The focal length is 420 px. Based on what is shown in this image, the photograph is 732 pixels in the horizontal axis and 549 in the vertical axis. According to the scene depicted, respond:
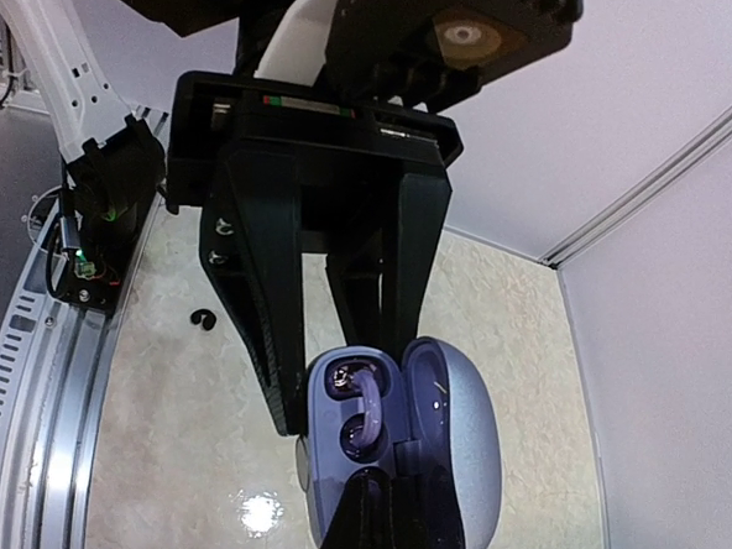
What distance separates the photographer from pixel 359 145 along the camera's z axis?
0.406 feet

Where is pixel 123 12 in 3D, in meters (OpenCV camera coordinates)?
(-0.310, -0.334, 0.404)

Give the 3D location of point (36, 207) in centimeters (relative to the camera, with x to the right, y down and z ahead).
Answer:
(-38.4, -7.9, 38.3)

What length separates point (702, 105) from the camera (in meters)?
0.484

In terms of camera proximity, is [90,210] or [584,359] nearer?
[90,210]

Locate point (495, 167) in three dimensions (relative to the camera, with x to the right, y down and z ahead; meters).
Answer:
(0.205, -0.170, 0.636)

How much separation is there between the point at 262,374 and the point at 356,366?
1.16 inches

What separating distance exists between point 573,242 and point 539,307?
184mm

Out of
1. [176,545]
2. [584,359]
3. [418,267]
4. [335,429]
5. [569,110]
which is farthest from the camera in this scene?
[584,359]

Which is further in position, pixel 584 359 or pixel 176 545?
pixel 584 359

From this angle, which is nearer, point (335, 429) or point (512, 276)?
point (335, 429)

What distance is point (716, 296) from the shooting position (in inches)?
19.28

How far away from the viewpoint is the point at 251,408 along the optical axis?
40.4 cm

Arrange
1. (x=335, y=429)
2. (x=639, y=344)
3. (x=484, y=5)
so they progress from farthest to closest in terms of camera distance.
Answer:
(x=639, y=344) → (x=335, y=429) → (x=484, y=5)

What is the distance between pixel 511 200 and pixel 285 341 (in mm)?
669

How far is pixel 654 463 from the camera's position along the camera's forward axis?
51.2 centimetres

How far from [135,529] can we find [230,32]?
0.549 m

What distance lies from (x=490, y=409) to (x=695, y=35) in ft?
2.062

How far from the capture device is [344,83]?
93mm

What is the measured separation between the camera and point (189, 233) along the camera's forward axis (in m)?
0.470

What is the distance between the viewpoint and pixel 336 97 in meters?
0.131

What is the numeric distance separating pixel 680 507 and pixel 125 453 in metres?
0.730

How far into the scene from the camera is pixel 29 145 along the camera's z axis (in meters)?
0.409
